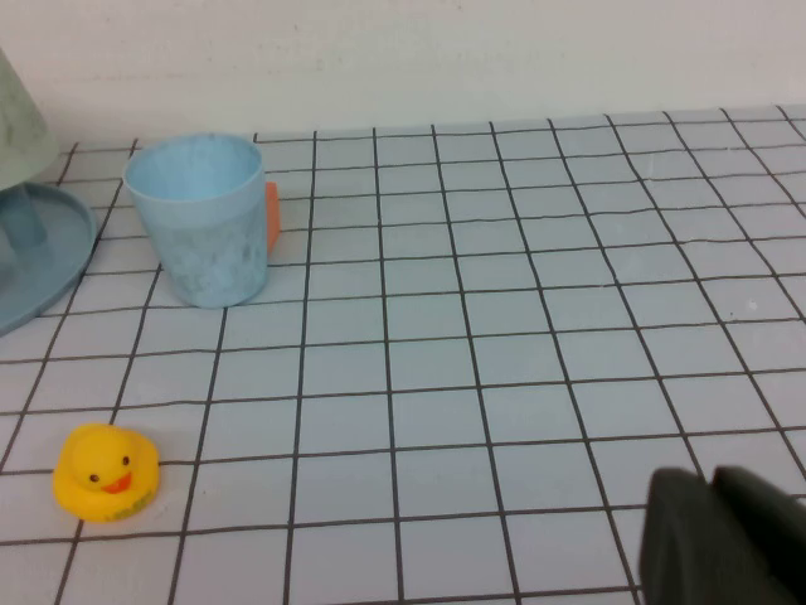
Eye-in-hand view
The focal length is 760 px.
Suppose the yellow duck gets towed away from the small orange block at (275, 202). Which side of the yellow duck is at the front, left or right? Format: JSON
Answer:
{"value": "left"}
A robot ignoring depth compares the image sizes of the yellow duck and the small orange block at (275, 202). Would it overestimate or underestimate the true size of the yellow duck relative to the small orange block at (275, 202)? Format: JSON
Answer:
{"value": "overestimate"}
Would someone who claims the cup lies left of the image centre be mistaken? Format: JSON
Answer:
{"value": "no"}
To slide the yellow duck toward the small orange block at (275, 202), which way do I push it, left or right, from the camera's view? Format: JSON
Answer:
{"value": "right"}
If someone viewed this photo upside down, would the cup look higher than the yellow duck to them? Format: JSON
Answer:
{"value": "no"}
